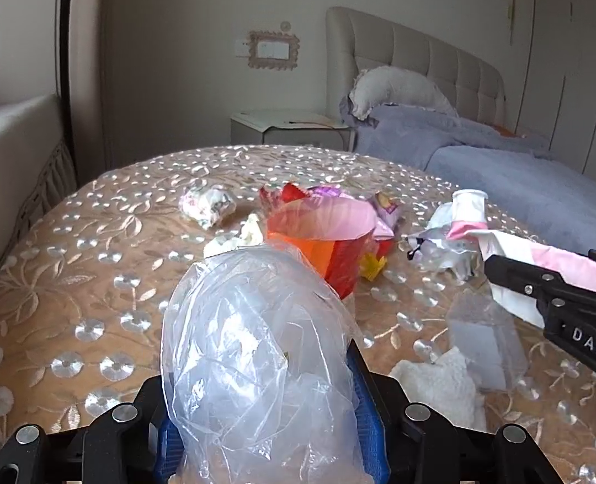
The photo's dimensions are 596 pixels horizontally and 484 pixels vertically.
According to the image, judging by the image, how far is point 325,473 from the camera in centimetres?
7.5

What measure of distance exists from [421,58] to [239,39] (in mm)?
1142

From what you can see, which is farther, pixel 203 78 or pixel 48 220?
pixel 203 78

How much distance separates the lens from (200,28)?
1.255 meters

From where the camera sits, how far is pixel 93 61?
737 mm

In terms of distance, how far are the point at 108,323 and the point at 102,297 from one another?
0.034 meters

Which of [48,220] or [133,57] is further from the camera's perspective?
[133,57]

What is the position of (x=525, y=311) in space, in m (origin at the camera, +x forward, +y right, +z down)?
(0.164, 0.135, 0.037)

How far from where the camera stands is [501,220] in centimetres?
51.0

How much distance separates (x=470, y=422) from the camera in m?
0.152

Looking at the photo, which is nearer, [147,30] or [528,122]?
[147,30]

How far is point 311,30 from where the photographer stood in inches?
59.21

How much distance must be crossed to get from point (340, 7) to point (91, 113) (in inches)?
53.45

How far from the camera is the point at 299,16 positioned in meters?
1.442

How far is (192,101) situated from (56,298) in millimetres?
1402

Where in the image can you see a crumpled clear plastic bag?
(256, 374)

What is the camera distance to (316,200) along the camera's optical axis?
0.674 feet

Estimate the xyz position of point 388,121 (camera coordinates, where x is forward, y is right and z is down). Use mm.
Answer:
(1383, 400, -529)
